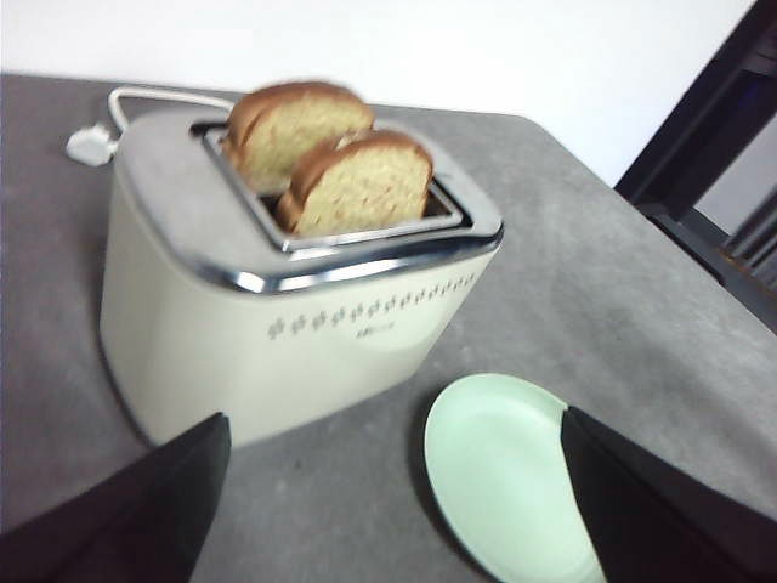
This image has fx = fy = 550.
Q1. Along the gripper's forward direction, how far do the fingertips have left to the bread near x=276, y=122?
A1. 24 centimeters

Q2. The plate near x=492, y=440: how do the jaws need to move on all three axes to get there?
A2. right: 9 centimeters / down: 23 centimeters / forward: 32 centimeters

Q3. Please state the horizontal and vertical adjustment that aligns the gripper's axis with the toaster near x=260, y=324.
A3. left: 7 centimeters / down: 5 centimeters

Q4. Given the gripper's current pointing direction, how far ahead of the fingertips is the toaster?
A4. 16 centimeters

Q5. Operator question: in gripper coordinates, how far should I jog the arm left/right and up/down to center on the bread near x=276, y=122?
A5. left: 7 centimeters / up: 5 centimeters

